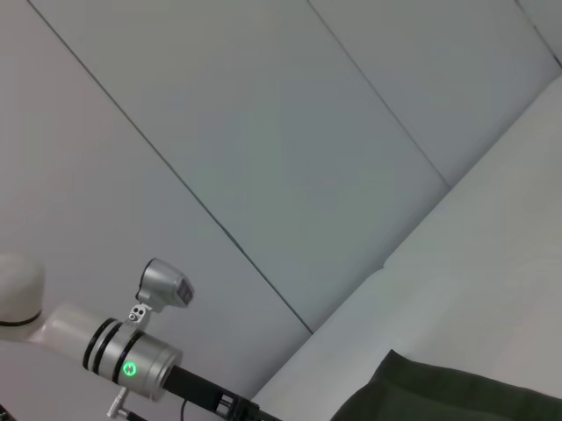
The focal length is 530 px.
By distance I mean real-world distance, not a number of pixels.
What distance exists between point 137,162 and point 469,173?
0.601 meters

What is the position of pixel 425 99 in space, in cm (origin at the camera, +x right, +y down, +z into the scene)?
(26.7, -21.8, 102.7)

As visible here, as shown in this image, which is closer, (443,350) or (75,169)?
(443,350)

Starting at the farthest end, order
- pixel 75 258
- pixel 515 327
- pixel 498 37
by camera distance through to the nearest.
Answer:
1. pixel 498 37
2. pixel 75 258
3. pixel 515 327

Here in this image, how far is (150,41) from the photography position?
2.873 ft

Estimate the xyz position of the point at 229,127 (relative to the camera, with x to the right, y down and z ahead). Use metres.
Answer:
(-0.096, -0.144, 0.899)

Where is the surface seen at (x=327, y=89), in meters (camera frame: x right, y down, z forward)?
(0.075, -0.223, 0.964)

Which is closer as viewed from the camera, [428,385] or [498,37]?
[428,385]

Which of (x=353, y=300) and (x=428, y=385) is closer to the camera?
(x=428, y=385)

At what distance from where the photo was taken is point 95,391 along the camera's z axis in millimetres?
776

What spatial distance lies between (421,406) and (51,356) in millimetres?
535

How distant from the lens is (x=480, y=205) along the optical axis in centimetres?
83.0

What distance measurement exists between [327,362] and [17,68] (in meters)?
0.631

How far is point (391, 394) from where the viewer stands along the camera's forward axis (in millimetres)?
546

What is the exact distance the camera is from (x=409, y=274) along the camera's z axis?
0.801 meters

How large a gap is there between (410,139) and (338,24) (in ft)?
0.821

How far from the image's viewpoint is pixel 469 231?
0.779 meters

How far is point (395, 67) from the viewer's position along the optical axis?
39.91 inches

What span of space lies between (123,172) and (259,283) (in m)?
0.281

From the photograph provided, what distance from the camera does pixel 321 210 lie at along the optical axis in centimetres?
93.1

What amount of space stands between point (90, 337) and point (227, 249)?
341 millimetres

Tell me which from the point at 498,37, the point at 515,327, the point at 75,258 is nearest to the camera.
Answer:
the point at 515,327

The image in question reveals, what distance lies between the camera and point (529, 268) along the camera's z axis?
1.889 feet
